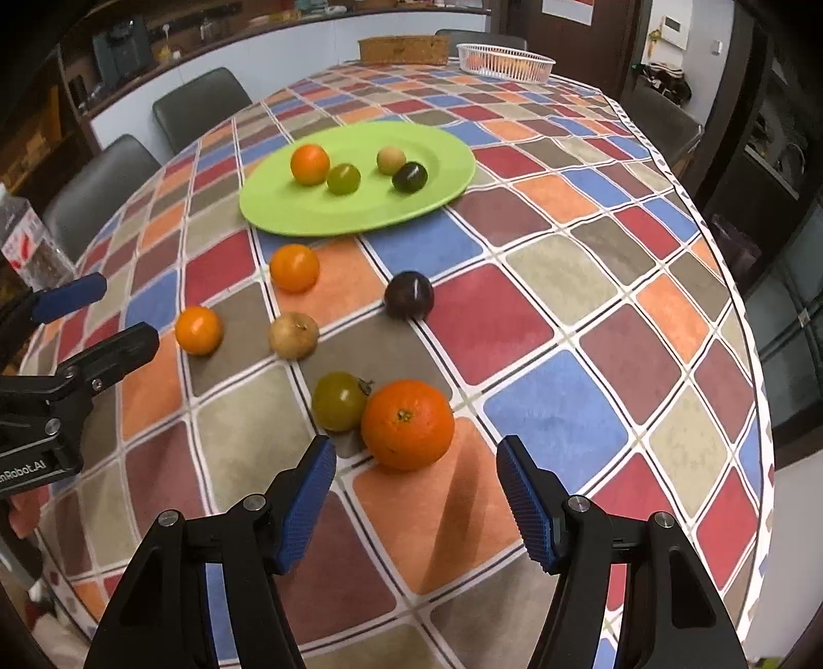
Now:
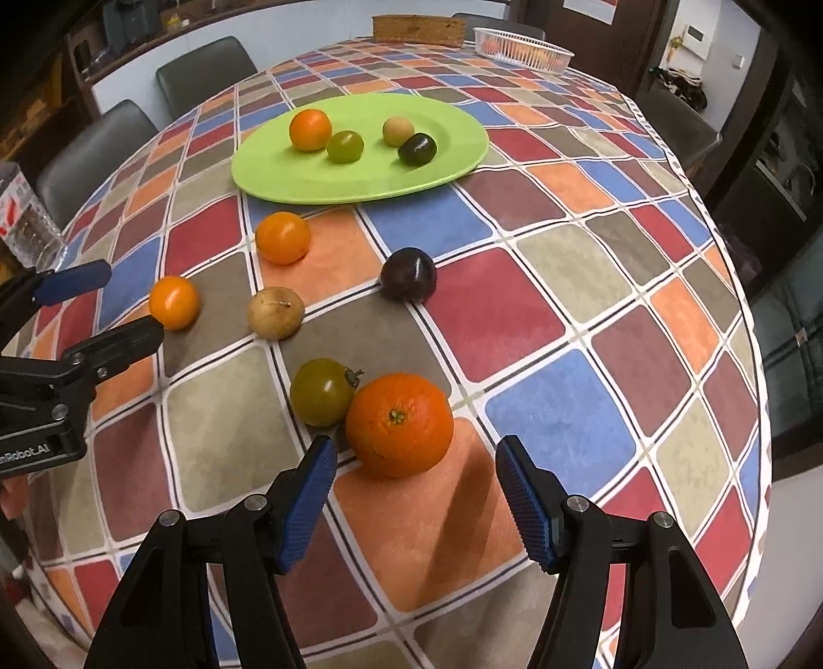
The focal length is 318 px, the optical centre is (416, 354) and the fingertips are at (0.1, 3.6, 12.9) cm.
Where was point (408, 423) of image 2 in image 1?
[414, 420]
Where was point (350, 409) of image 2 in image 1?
[364, 414]
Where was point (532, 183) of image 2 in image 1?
[518, 199]
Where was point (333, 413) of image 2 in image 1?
[349, 418]
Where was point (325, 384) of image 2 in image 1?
[341, 393]
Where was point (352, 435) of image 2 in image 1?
[367, 436]
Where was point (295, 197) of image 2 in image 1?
[301, 230]
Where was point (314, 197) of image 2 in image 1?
[319, 230]
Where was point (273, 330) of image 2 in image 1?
[292, 350]
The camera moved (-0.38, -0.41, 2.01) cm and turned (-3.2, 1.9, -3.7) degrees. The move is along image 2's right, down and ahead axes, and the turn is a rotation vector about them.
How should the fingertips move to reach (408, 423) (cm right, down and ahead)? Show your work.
Match in image 1: (414, 420)
Lens distortion: small
Corrected for the turn = (414, 420) rotated by (3.2, -1.9, 3.7) degrees = (400, 401)
Parallax in y = 401 − 423 = -22 px
Pixels from centre = 401 − 354 = 47 px
Depth = (focal length × move down − pixels from centre × move ahead) / parallax = (318 × (-0.41) − 47 × 2.01) / (-22) = (-130.38 − 94.47) / (-22) = -224.85 / (-22) = 10.2 cm
Right of the camera = (x − centre x) × depth / focal length = (408 − 416) × 10.2 / 318 = -0.3 cm
Down from the camera = (y − centre y) × depth / focal length = (423 − 354) × 10.2 / 318 = 2.2 cm
Offset = (right, down, depth) − fingertips = (-0.3, 2.2, 10.2) − (0.1, 3.6, 12.9) = (-0.4, -1.4, -2.7) cm
Would closing now pinch that exact spot? no
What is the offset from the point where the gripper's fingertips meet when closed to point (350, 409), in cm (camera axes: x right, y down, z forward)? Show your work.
Match in image 1: (364, 414)
Lens distortion: small
Corrected for the turn = (364, 414) rotated by (3.2, -1.9, 3.7) degrees = (350, 392)
Parallax in y = 392 − 409 = -17 px
Pixels from centre = 392 − 354 = 38 px
Depth = (focal length × move down − pixels from centre × move ahead) / parallax = (318 × (-0.41) − 38 × 2.01) / (-17) = (-130.38 − 76.38) / (-17) = -206.76 / (-17) = 12.2 cm
Right of the camera = (x − centre x) × depth / focal length = (350 − 416) × 12.2 / 318 = -2.5 cm
Down from the camera = (y − centre y) × depth / focal length = (409 − 354) × 12.2 / 318 = 2.1 cm
Offset = (right, down, depth) − fingertips = (-2.5, 2.1, 12.2) − (0.1, 3.6, 12.9) = (-2.6, -1.5, -0.7) cm
Would closing now pinch that exact spot? maybe
